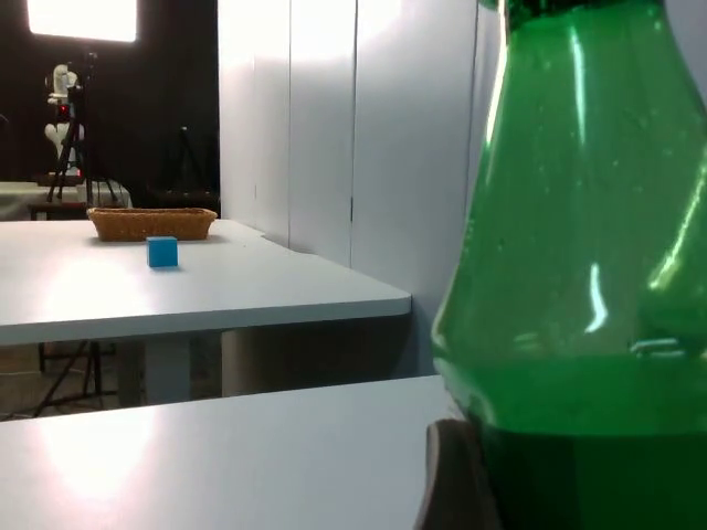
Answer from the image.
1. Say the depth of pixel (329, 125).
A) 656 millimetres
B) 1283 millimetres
B
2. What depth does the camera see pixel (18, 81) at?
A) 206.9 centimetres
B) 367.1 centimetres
B
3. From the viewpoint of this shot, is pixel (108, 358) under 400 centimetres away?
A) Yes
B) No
A
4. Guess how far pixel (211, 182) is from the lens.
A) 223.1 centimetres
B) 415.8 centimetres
B
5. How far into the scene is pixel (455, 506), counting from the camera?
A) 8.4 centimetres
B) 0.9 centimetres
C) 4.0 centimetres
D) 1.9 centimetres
A
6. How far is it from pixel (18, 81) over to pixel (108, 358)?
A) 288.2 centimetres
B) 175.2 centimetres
B
